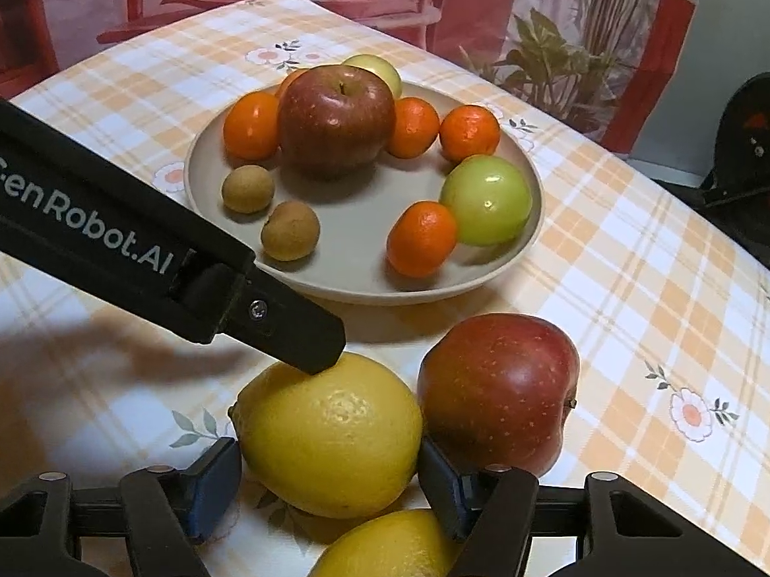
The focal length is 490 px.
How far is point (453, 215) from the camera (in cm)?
22.8
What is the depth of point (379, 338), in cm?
22.3
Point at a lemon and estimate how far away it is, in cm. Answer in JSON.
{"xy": [331, 440], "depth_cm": 12.3}
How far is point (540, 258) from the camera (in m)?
0.26
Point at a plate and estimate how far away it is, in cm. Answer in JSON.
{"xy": [357, 208], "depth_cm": 26.2}
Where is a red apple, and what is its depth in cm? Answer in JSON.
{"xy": [335, 112], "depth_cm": 23.1}
